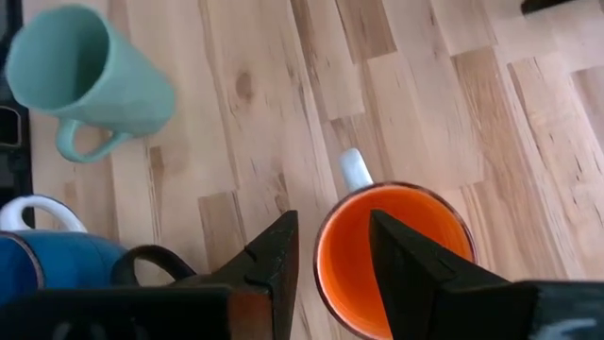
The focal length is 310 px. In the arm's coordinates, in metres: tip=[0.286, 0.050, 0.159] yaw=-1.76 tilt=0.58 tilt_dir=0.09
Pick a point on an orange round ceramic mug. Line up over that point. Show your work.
Orange round ceramic mug: pixel (344, 278)
Spot straight below the gripper: (349, 227)
Offset right in the image: about -0.004 m
Offset up in the image: about -0.029 m
Image right, in the arm's axes = (cos(yaw), sin(yaw)) = (cos(-1.76), sin(-1.76)) = (-0.188, -0.982)
Image up, in the arm's axes = (-sin(yaw), cos(yaw)) = (0.982, -0.188)
Move = offset right * image right + offset up * image up = -0.004 * (-0.188, -0.982) + (-0.029) * (0.982, -0.188) = (-0.028, 0.009) m
Target = tip + move = (0.286, 0.050) + (-0.028, 0.009) = (0.258, 0.059) m
Length of the move = sqrt((-0.028)^2 + 0.009^2) = 0.029 m
Lined up before moving (within 0.02 m)? 0.029 >= 0.02, so no
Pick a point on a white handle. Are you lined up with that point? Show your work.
White handle: pixel (357, 178)
Spot straight below the gripper: (349, 227)
Offset right in the image: about 0.006 m
Offset up in the image: about 0.030 m
Image right, in the arm's axes = (cos(yaw), sin(yaw)) = (cos(-1.76), sin(-1.76)) = (-0.188, -0.982)
Image up, in the arm's axes = (-sin(yaw), cos(yaw)) = (0.982, -0.188)
Move = offset right * image right + offset up * image up = 0.006 * (-0.188, -0.982) + 0.030 * (0.982, -0.188) = (0.028, -0.012) m
Target = tip + move = (0.286, 0.050) + (0.028, -0.012) = (0.314, 0.038) m
Length of the move = sqrt(0.028^2 + (-0.012)^2) = 0.030 m
Lined up (within 0.02 m)? 0.030 >= 0.02, so no
